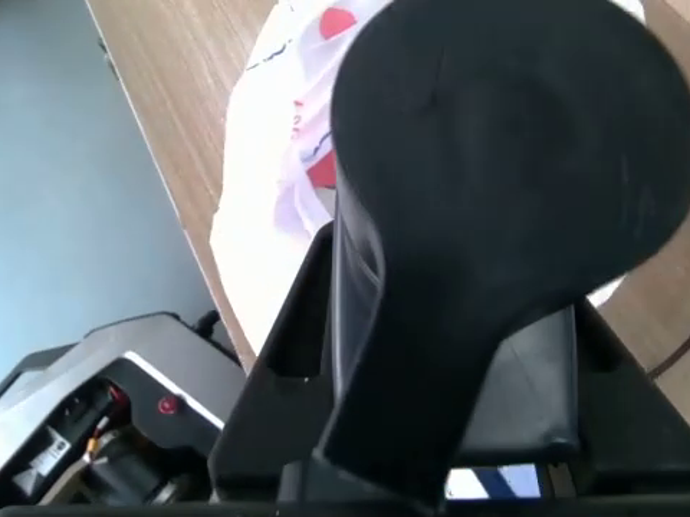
Query: How far is point 114,243 from where the picture was taken in millimetres? Digits only.
Result: 1204
Query: Quick one: point 283,75 or point 114,224, which is farther out from the camera?
Result: point 114,224
Query: Does the camera see point 683,30 from a shorter distance than point 114,32?
Result: yep
Query: What's the distance to point 127,310 from the camera position in millimetres? Digits only.
Result: 1138
Query: Distance, point 114,32 to point 283,75 in millimetres? Digits only.
Result: 266
Query: Could you tell me how far apart point 683,30 and point 114,224 really are in millimetres? Digits only.
Result: 1214
Query: Could you tell me how far apart point 78,168 and point 114,243 really are in millimetres? Digits only.
Result: 263
